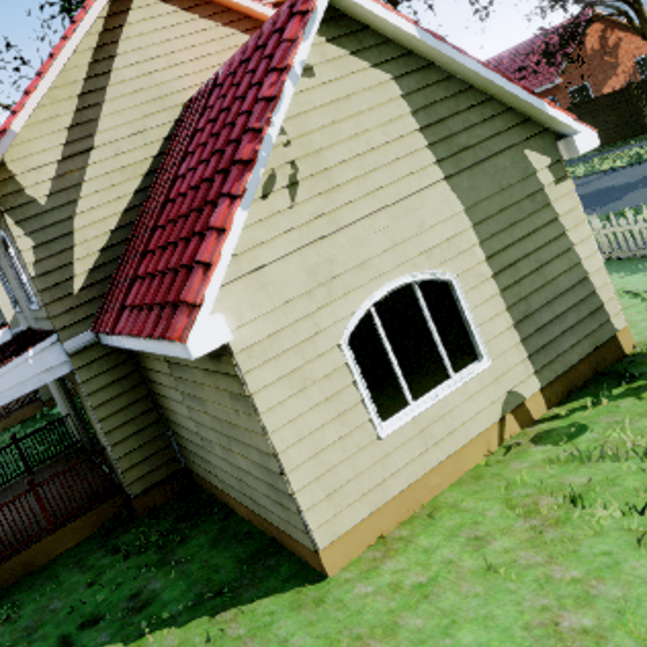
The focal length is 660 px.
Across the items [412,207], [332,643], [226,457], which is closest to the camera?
[332,643]

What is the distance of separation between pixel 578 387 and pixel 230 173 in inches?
235

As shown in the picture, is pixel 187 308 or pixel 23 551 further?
pixel 23 551

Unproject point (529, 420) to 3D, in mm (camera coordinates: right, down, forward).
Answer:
(2785, 1262, 9584)

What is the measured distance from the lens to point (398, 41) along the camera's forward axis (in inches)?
335

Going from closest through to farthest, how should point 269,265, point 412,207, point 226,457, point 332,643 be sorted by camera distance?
point 332,643
point 269,265
point 412,207
point 226,457

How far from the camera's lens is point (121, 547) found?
10.9m

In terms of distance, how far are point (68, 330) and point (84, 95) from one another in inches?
169

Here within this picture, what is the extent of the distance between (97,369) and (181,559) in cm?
360

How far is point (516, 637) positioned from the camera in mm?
6216

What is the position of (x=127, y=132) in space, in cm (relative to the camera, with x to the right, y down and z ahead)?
(-367, -360, 1161)

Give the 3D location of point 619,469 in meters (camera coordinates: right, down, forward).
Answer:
(3.23, 1.55, 7.87)

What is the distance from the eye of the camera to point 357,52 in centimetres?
822

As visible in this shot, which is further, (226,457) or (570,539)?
(226,457)

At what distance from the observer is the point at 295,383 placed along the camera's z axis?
25.6 feet

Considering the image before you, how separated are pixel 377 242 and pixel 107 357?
579 centimetres

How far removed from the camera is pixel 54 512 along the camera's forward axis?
1174cm

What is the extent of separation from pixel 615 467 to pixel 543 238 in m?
3.36

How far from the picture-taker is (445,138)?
8.92 meters

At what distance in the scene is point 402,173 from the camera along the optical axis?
855 centimetres

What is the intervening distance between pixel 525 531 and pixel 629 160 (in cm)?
2365

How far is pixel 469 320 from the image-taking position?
9.06m

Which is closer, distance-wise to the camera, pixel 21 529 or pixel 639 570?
pixel 639 570
